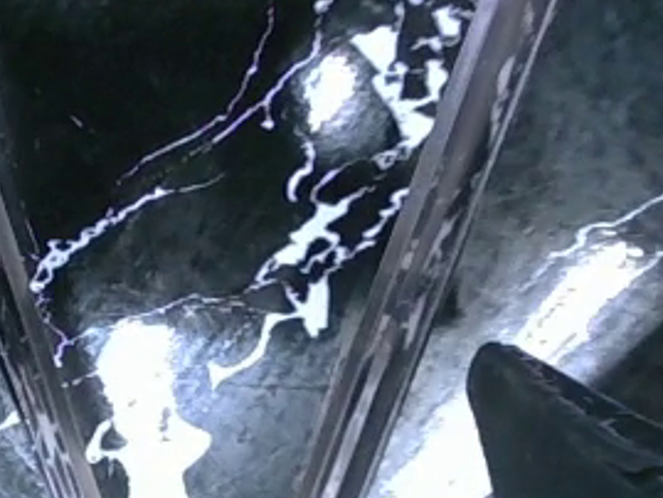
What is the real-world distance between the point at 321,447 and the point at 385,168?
5.1cm

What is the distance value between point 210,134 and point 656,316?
3.22 inches

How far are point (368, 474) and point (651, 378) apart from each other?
5.2 centimetres

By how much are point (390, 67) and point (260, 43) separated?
2.0 centimetres

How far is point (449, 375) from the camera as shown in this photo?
16.6cm

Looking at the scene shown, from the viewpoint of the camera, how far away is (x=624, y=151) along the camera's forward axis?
15.5cm

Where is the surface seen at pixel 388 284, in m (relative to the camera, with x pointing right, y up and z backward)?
(0.009, -0.006, -0.157)

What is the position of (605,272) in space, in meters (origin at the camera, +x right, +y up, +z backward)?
(0.044, -0.004, -0.163)

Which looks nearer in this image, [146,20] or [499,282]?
[146,20]

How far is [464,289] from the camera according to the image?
0.160m

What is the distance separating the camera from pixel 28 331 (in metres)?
0.151

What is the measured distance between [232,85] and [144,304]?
0.038 m

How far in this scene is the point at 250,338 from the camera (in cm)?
15.8

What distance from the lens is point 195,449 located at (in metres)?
0.165

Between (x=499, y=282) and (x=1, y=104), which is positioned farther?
(x=499, y=282)

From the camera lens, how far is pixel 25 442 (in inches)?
6.26

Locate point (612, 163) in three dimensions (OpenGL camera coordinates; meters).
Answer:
(0.044, 0.013, -0.155)

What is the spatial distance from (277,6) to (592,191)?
2.29 inches

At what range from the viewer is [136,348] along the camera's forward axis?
0.155 meters

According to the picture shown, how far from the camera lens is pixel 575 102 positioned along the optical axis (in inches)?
5.90
